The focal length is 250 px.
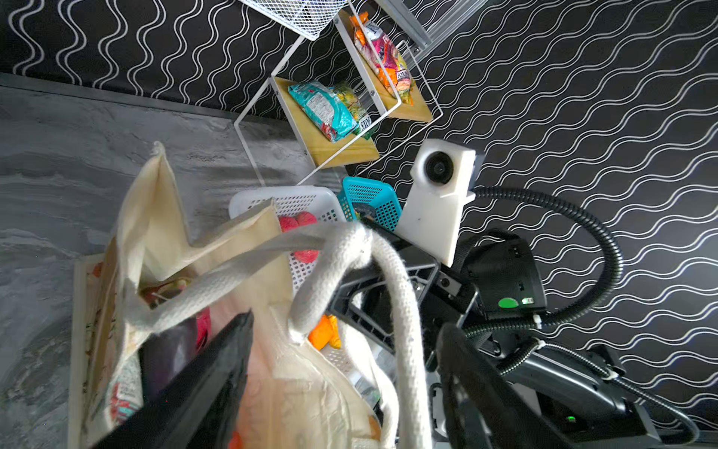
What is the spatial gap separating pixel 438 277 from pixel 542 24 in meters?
0.706

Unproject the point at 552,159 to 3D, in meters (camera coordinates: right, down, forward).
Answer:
(0.471, -0.113, 0.591)

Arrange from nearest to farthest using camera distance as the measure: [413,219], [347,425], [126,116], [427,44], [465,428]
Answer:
[465,428] < [413,219] < [347,425] < [126,116] < [427,44]

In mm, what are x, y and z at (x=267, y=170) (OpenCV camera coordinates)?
(-210, -94, 619)

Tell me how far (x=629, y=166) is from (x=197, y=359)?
30.31 inches

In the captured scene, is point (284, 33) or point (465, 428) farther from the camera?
point (284, 33)

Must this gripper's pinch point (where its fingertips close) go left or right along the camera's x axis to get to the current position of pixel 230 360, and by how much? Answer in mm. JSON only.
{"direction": "left", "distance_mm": 36}

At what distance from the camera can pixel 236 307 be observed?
314 millimetres

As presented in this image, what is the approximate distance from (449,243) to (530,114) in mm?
608

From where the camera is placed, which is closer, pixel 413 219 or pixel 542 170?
pixel 413 219

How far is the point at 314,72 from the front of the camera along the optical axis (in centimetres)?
65.3

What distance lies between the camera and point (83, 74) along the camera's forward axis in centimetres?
40.3

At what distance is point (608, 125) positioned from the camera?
528mm

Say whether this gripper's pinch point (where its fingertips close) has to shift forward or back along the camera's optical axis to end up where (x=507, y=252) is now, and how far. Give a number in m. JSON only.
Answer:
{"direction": "forward", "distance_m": 0.129}

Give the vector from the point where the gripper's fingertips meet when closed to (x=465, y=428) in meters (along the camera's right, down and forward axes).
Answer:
(0.034, 0.009, -0.021)

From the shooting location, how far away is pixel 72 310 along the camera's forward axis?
30.4 centimetres

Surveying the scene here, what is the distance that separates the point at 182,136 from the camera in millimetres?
494

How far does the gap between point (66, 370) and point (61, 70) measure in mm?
404

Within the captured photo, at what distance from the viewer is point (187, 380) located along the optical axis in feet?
0.203

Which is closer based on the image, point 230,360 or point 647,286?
point 230,360

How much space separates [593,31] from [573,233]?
404 mm

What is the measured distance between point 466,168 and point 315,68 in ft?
1.960

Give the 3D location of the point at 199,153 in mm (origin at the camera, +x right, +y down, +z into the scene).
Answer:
(-308, -108, 506)

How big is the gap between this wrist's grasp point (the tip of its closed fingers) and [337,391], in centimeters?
21.1

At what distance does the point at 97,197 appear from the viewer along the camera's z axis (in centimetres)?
36.3

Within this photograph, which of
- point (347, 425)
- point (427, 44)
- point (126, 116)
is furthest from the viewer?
point (427, 44)

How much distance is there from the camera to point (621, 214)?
0.531 m
